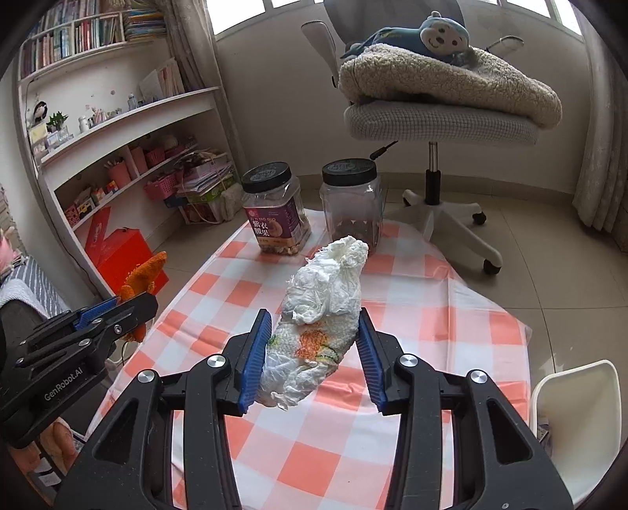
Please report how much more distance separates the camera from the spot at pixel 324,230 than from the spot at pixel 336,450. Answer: The offset in depth of the spot at pixel 324,230 relative to the spot at pixel 336,450 is 32.9 cm.
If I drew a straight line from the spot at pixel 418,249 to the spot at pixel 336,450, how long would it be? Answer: The distance separating the spot at pixel 418,249 and the spot at pixel 336,450 is roughly 35.7 cm.
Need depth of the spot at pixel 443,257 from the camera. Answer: The spot at pixel 443,257 sits 40.0 cm from the camera.
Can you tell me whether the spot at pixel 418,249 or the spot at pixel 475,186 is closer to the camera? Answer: Of the spot at pixel 418,249 and the spot at pixel 475,186, the camera is closer to the spot at pixel 418,249.
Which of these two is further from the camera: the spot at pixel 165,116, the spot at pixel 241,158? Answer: Of the spot at pixel 165,116 and the spot at pixel 241,158, the more remote from the camera is the spot at pixel 241,158.
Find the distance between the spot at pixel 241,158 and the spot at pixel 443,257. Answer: Measured point to point, the spot at pixel 241,158 and the spot at pixel 443,257 are 122.9 cm apart.
